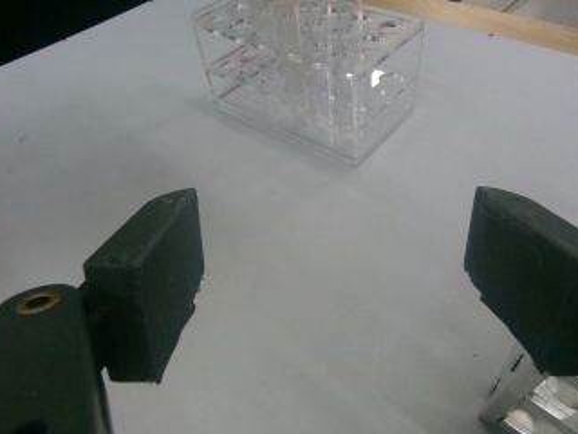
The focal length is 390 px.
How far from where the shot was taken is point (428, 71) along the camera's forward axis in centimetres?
34.6

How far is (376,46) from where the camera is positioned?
0.245 meters

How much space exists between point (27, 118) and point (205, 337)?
0.291m

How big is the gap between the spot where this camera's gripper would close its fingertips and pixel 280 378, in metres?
0.108

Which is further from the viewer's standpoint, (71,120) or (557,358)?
(71,120)

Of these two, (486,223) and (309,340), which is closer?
(486,223)

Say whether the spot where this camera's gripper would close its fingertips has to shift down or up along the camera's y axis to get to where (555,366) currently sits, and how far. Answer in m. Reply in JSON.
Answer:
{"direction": "down", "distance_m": 0.022}

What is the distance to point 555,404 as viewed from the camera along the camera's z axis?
132mm

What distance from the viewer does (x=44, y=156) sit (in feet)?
1.069

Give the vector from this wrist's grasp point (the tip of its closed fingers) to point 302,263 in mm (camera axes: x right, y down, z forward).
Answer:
(-6, 21, 120)

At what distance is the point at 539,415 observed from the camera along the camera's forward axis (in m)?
0.136

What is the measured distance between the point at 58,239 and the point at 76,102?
17.0cm

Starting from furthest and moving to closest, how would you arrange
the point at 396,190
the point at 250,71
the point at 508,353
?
the point at 250,71
the point at 396,190
the point at 508,353

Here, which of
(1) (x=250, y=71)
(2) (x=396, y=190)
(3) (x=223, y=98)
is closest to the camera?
(2) (x=396, y=190)

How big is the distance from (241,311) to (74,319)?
0.512 ft

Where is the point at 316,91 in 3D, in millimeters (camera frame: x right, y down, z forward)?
(19, -84, 262)

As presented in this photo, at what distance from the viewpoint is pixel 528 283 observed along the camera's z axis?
7.7 cm

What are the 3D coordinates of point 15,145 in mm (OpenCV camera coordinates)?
(-230, -60, 339)

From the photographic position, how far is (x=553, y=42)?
0.394m

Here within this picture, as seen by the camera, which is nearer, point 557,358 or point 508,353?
point 557,358

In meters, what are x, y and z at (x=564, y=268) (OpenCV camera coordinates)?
(0.050, 0.009, 0.068)

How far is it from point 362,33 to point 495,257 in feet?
0.703

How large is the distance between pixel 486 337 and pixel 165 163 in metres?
0.245

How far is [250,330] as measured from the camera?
20.9 centimetres

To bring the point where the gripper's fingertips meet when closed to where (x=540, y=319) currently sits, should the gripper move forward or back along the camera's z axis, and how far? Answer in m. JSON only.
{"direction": "back", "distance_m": 0.038}

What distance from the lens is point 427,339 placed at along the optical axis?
19.4 centimetres

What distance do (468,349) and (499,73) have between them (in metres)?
0.258
